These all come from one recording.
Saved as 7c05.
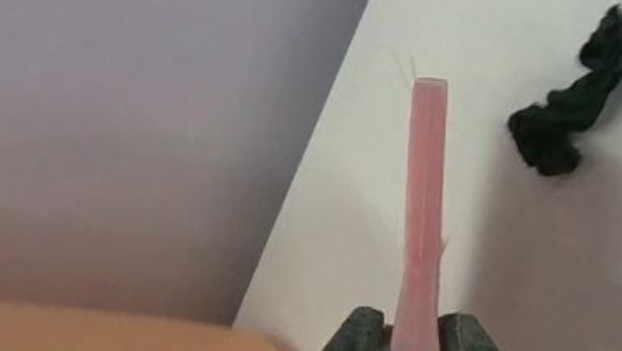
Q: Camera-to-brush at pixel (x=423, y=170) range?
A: The camera is 190 millimeters from the brush at pixel (x=423, y=170).
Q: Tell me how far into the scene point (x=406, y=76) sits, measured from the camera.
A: I'd estimate 381 millimeters.
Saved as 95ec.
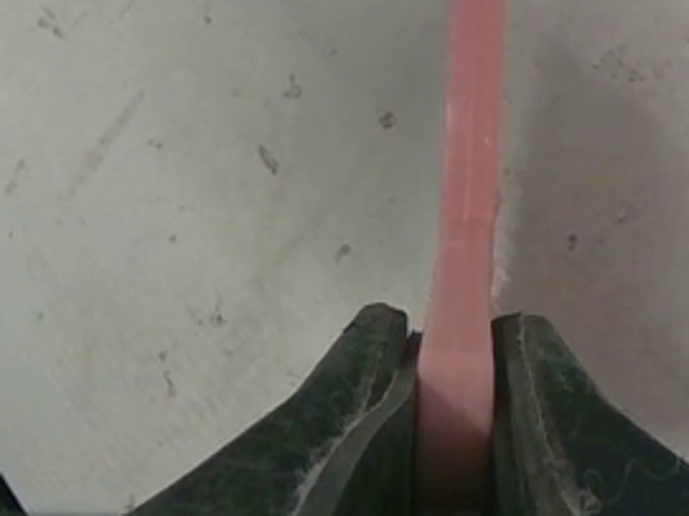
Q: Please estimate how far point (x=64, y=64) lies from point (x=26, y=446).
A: roughly 138 millimeters
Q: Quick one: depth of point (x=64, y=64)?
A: Estimated at 414 millimeters.
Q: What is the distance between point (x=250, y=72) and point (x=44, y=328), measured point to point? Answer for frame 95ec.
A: Just about 122 millimeters.
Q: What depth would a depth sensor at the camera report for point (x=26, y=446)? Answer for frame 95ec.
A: Maybe 411 millimeters.
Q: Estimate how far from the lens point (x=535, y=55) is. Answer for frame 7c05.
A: Estimated at 301 millimeters.
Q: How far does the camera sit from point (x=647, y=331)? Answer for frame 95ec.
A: It's roughly 291 millimeters from the lens.
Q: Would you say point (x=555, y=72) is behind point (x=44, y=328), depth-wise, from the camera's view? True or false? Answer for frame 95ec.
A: False
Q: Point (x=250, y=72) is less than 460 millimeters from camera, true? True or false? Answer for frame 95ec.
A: True
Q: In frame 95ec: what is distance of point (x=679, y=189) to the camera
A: Depth: 289 millimeters.
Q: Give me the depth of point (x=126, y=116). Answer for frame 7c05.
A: 451 millimeters.
